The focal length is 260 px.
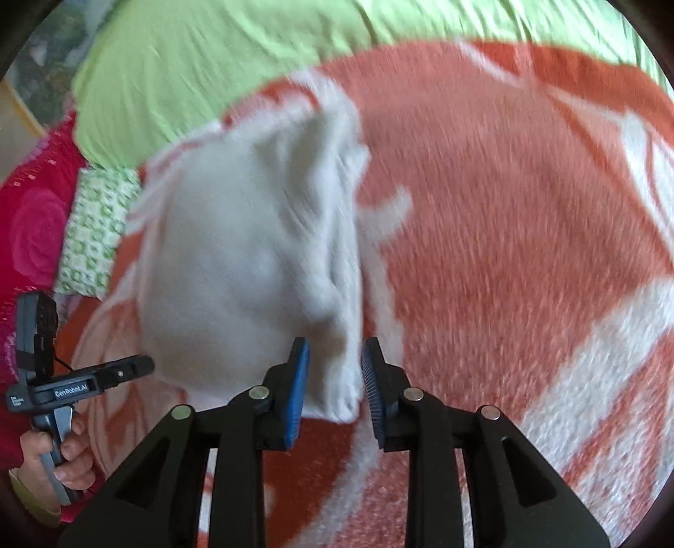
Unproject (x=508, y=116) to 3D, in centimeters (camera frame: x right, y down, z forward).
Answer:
(18.1, -16.7, 18.4)

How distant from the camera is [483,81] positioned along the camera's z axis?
216 millimetres

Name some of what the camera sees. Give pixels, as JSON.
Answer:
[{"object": "green-patterned cloth", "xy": [97, 228]}, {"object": "green sheet", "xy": [202, 63]}, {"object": "red floral fabric", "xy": [34, 224]}]

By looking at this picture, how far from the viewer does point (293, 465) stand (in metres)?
0.146

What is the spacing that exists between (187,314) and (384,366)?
0.583 feet

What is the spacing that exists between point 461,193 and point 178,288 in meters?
0.259

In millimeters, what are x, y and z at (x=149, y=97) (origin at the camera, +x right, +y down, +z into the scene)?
(-356, -351, 314)

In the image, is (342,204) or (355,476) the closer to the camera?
(355,476)

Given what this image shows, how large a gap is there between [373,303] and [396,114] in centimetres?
22.2

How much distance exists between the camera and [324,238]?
0.182m

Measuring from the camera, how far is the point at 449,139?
8.21 inches

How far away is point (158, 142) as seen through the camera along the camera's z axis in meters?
0.428

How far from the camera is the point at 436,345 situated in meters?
0.147

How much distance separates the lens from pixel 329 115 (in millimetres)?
222

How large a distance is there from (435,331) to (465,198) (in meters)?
0.113

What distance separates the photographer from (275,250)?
19.0 centimetres

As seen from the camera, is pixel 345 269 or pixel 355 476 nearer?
pixel 355 476

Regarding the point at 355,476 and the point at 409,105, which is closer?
the point at 355,476
